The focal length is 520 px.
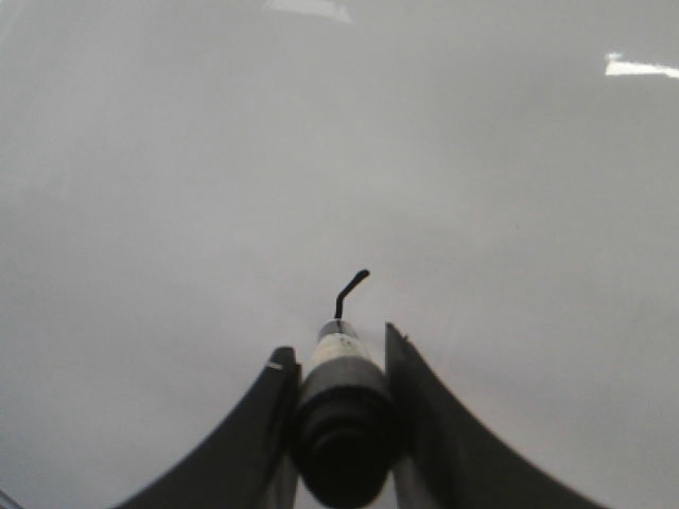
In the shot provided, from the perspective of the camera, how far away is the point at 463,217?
0.22 meters

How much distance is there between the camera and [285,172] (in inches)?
9.44

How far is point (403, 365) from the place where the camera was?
0.11 meters

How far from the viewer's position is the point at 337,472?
77 millimetres

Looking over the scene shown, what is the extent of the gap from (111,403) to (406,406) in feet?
0.83

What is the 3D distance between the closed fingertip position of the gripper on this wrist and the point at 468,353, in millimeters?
117

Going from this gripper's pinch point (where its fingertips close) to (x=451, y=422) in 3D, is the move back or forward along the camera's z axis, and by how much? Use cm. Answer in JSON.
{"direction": "back", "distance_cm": 3.5}

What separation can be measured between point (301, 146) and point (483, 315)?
0.11m

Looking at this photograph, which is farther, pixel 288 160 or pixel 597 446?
pixel 288 160

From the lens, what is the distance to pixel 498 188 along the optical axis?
220 millimetres

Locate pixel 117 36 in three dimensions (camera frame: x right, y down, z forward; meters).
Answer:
(-0.105, -0.099, 0.253)

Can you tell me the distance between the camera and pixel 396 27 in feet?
0.74

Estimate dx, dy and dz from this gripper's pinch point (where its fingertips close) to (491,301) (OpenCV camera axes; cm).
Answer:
(6.2, -0.7, 10.1)

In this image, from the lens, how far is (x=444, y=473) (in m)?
0.07

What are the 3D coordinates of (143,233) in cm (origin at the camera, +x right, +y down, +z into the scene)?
(-9.3, -0.4, 25.5)

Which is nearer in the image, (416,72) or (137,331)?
(416,72)

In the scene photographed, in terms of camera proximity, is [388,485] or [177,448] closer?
[388,485]

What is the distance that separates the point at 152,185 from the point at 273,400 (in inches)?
7.47

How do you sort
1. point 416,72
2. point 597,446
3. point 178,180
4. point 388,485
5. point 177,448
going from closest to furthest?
point 388,485
point 597,446
point 416,72
point 178,180
point 177,448

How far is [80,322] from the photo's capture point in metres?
0.29

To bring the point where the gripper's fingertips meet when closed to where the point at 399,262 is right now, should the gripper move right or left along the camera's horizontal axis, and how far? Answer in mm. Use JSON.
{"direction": "right", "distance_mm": 25}

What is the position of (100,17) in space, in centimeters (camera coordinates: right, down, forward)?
(-11.3, -10.8, 25.3)

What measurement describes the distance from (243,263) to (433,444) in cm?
18.0

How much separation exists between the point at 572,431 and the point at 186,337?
17.6 centimetres

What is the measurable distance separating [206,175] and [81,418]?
17.4 centimetres

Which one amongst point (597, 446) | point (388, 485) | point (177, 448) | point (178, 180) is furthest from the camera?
point (177, 448)

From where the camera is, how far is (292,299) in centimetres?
24.0
